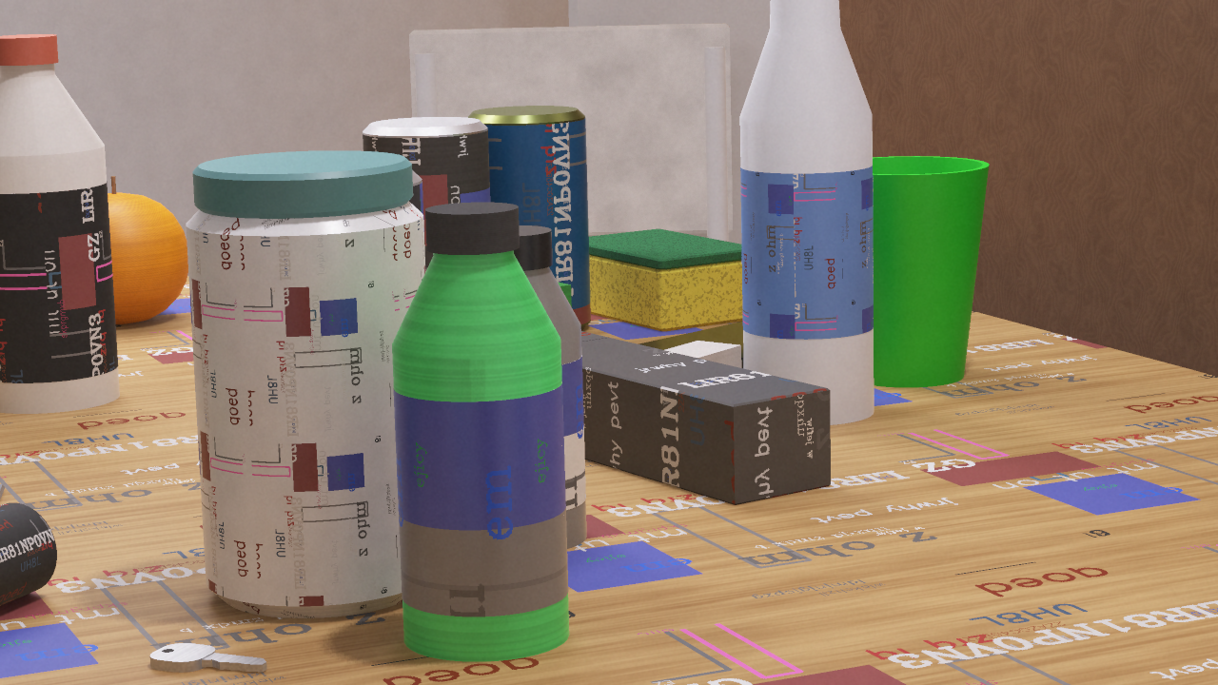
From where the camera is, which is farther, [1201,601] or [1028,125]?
[1028,125]

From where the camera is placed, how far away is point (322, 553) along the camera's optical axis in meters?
0.85

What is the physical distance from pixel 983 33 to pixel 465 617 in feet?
2.77

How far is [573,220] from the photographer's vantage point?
137.1 cm

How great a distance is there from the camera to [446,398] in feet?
2.61

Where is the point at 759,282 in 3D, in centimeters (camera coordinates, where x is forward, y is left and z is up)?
(113.9, -6.8, 2.7)

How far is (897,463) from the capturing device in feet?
3.49

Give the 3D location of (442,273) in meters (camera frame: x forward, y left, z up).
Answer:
(0.802, 0.053, 0.022)

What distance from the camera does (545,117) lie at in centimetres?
135.5

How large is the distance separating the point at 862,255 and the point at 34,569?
0.42m

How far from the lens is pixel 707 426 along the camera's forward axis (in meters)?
1.01

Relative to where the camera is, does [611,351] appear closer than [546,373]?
No

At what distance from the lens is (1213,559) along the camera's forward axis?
90.6cm

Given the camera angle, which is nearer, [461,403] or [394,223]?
[461,403]

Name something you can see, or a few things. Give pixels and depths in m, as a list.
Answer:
- cup [924,266]: 1.202 m
- key [201,659]: 0.808 m

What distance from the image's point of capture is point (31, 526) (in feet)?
2.90

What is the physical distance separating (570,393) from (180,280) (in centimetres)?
56.2

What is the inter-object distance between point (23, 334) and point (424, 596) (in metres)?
0.46
